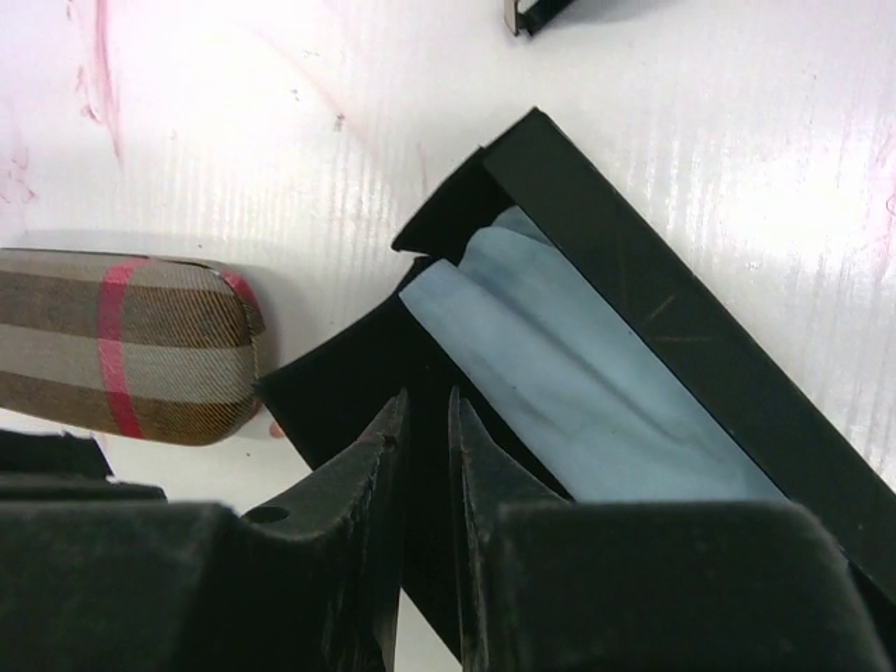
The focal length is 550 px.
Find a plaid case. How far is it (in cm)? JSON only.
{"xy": [132, 346], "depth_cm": 17.0}
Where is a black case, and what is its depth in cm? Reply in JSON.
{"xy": [322, 398], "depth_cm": 15.4}
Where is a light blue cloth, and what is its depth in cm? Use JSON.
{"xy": [598, 409], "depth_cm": 14.4}
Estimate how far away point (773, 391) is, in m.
0.118
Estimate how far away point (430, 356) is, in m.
0.161
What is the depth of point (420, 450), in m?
0.156
